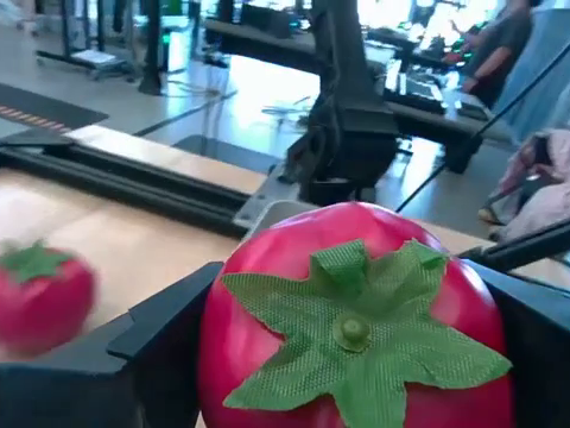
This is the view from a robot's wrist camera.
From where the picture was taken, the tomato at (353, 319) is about 7 cm away.
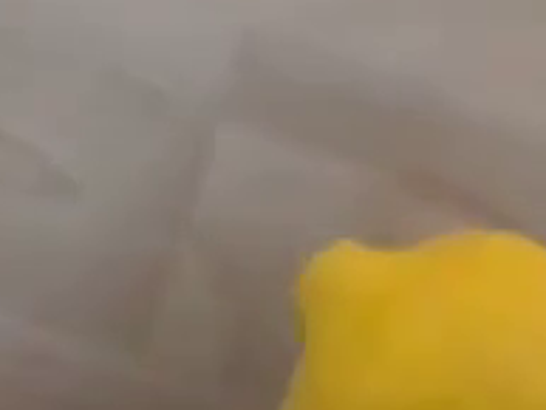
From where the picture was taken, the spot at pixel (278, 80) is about 13 cm away.
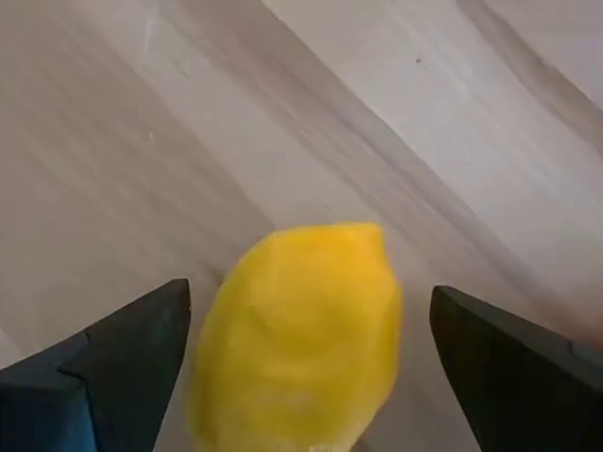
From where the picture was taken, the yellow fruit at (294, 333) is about 8 cm away.
